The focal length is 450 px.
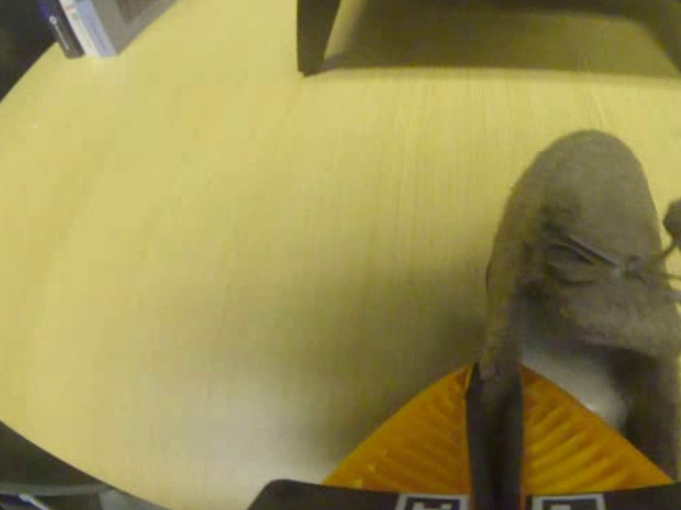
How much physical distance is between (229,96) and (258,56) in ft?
0.184

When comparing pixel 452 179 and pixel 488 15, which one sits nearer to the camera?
pixel 452 179

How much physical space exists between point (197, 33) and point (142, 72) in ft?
0.238

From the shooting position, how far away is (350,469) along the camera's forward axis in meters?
0.101

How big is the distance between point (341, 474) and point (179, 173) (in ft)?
0.872

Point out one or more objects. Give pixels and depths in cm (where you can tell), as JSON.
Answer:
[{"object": "brown fuzzy shoe", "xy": [592, 240]}, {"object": "yellow wooden table", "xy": [187, 240], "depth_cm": 28.0}]

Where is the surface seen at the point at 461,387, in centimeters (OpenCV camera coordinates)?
(3.6, 5.1, 14.1)

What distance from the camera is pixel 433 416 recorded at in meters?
0.124

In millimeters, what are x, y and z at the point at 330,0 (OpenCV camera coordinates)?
(-23, -206, 285)

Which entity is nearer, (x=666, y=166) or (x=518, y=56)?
(x=666, y=166)

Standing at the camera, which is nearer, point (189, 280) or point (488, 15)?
point (189, 280)

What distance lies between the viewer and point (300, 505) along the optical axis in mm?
79

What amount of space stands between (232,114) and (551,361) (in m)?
0.287

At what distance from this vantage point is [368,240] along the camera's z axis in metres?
0.251

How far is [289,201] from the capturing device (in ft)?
0.901

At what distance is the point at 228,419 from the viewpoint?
227mm

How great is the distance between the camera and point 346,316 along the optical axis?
0.773 feet

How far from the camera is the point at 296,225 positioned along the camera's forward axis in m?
0.266
